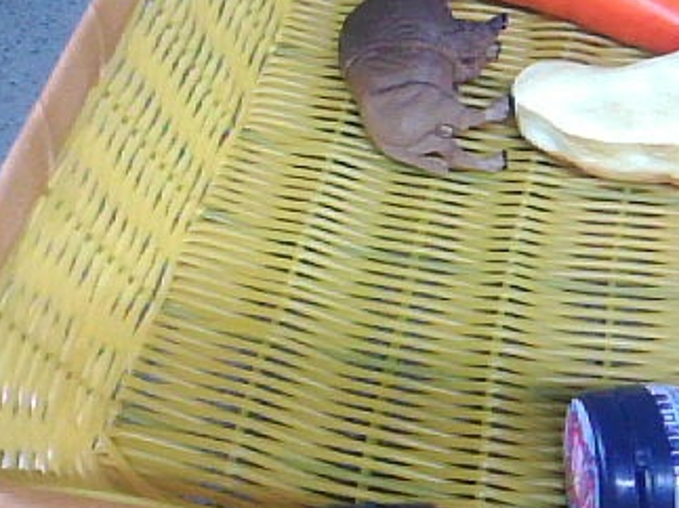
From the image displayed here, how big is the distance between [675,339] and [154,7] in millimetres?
196

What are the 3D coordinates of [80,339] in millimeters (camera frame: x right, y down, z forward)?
(-73, 24, 293)

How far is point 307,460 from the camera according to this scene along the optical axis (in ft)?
0.977

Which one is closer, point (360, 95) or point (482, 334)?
point (482, 334)

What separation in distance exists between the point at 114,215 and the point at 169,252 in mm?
28

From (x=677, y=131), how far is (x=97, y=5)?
0.186 meters

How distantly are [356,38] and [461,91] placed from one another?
0.043 m

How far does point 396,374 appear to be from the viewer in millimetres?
316

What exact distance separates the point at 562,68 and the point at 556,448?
139 mm

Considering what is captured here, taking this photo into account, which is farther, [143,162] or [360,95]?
[360,95]

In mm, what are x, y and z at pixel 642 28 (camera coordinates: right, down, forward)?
(112, -83, 388)

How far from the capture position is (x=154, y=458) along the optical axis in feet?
0.974

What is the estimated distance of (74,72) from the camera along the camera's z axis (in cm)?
30.6

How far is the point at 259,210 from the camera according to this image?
35.5 cm

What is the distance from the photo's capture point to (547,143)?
0.360 meters

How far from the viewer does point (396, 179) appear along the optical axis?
365mm

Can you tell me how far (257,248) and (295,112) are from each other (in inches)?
2.50

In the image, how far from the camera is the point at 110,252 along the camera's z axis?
0.308 meters

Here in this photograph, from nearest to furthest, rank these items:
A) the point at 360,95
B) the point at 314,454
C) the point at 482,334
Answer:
the point at 314,454
the point at 482,334
the point at 360,95

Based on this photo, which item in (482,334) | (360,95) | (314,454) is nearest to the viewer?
(314,454)

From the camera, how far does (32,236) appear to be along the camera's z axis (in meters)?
0.278

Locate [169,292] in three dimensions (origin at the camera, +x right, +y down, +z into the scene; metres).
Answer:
(-0.054, 0.012, 0.330)

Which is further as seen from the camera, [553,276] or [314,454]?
[553,276]
